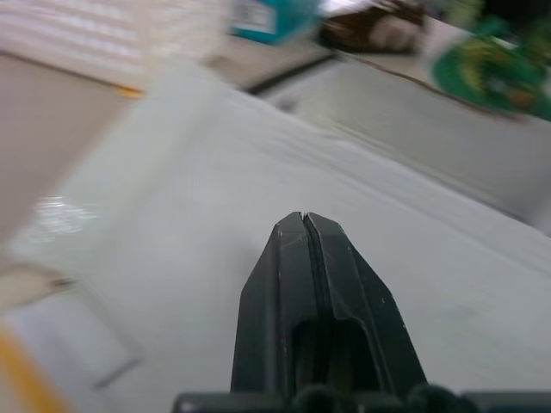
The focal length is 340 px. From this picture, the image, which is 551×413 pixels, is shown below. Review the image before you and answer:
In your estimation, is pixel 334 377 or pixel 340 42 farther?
pixel 340 42

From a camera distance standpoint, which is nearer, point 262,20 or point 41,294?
point 41,294

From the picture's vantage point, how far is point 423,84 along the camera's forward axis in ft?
1.02

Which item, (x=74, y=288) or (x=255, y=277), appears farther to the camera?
(x=74, y=288)

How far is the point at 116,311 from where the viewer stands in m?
0.11

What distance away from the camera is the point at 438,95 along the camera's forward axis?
300 mm

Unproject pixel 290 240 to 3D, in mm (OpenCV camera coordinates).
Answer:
(3, 7, 75)

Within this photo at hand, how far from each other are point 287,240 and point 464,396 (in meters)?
0.04

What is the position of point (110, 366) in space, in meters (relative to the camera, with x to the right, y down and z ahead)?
(-0.050, 0.048, 0.101)

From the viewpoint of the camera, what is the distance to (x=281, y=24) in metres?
0.34

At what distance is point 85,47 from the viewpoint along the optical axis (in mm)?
250

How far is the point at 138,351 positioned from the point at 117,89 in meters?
0.20

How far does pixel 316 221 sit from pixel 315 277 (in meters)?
0.02

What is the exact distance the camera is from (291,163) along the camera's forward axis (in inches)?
5.42

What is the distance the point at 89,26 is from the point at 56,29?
1.22 inches

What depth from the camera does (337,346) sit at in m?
0.06

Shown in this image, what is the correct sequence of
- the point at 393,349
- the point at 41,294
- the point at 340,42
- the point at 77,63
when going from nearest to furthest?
the point at 393,349
the point at 41,294
the point at 77,63
the point at 340,42

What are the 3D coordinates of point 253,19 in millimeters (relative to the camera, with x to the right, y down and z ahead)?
(-22, -186, 332)

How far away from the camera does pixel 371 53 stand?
1.162 ft

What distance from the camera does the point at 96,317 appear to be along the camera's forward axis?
110mm

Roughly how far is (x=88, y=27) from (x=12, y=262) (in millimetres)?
195

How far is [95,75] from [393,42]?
0.29m

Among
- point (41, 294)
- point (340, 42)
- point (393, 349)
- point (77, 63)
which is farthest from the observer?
point (340, 42)
